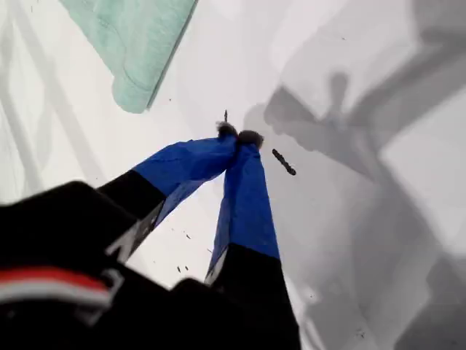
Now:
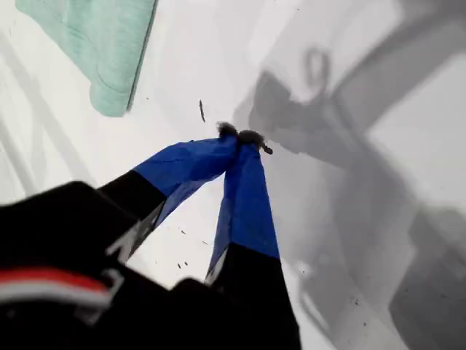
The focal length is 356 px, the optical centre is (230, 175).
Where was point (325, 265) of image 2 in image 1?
[335, 294]
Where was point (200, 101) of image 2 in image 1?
[226, 111]
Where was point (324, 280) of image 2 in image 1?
[331, 308]
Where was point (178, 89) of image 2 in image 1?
[204, 96]
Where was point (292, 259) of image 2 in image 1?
[299, 282]
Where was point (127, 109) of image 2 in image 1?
[147, 106]
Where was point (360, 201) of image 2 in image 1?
[381, 237]
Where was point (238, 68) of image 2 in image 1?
[271, 86]
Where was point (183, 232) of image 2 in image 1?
[188, 236]
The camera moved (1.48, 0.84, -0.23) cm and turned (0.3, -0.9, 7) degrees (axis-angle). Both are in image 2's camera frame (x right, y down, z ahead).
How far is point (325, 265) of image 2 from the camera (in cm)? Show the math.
In image 1: (335, 294)
Lens distortion: small
Corrected for the turn = (335, 294) rotated by (-0.3, 0.9, -7) degrees = (355, 283)
Shift in x = 355 - 325 = 30 px
Pixels from centre = 355 - 230 = 125 px
Depth = (focal length * move right - pixels from centre * move ahead) / shift = (356 * 1.48 - 125 * (-0.23)) / 30 = (526.88 - (-28.75)) / 30 = 555.63 / 30 = 18.5 cm
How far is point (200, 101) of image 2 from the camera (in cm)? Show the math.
In image 1: (226, 111)
Lens distortion: small
Corrected for the turn = (226, 111) rotated by (-0.3, 0.9, -7) degrees = (224, 114)
Shift in x = 224 - 200 = 24 px
Pixels from centre = 224 - 230 = -6 px
Depth = (focal length * move right - pixels from centre * move ahead) / shift = (356 * 1.48 - (-6) * (-0.23)) / 24 = (526.88 - 1.38) / 24 = 525.5 / 24 = 21.9 cm
